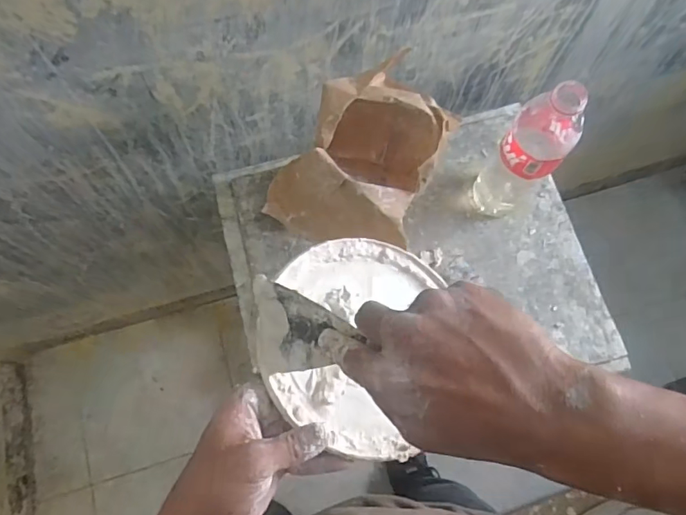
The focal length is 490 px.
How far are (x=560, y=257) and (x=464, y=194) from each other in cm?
14.6

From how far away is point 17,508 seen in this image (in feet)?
3.942

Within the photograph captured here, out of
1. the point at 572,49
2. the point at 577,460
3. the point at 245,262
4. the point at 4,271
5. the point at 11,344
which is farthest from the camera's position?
the point at 11,344

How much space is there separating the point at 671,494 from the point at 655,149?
4.514ft

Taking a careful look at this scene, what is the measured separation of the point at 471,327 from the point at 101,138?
0.588m

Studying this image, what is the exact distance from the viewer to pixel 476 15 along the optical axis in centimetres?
64.3

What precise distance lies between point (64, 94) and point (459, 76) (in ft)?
1.785

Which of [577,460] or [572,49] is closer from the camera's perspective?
[577,460]

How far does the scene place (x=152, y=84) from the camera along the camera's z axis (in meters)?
0.580

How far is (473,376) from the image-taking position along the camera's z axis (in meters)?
0.230

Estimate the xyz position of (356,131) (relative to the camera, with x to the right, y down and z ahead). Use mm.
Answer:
(16, -145, 569)

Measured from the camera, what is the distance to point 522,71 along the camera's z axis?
812 millimetres

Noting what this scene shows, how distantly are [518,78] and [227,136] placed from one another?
1.618ft

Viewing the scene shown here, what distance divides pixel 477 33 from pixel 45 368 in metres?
1.370

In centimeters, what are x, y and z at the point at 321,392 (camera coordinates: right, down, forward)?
(-1.6, 10.2, 37.2)

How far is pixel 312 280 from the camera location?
0.410 metres

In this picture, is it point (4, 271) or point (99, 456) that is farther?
point (99, 456)

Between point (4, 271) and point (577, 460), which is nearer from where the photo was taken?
point (577, 460)

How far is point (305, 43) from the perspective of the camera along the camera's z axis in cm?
59.3

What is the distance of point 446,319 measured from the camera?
9.35 inches

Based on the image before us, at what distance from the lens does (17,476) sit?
1240 mm

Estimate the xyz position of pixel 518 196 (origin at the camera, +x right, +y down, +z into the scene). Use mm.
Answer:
(230, -80, 648)

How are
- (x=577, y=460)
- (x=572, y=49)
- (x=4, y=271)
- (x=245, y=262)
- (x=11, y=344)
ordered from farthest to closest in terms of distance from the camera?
(x=11, y=344) → (x=4, y=271) → (x=572, y=49) → (x=245, y=262) → (x=577, y=460)
